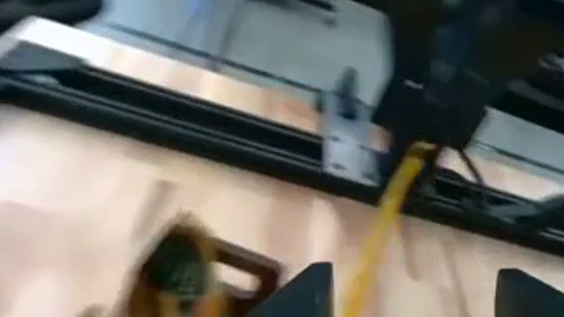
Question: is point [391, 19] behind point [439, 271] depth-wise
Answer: nope

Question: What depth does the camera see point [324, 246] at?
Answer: 45.1 cm

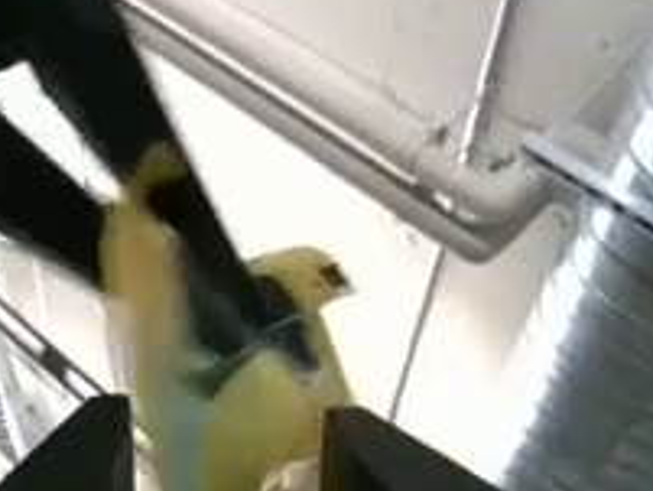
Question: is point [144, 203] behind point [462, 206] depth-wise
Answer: nope

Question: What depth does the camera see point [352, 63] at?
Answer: 254.8 cm

